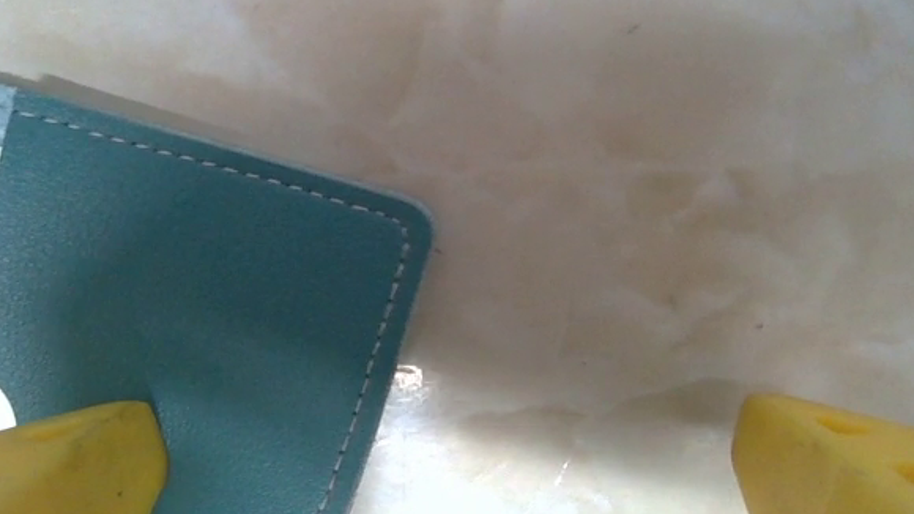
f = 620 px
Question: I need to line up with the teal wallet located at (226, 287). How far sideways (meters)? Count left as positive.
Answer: +0.031

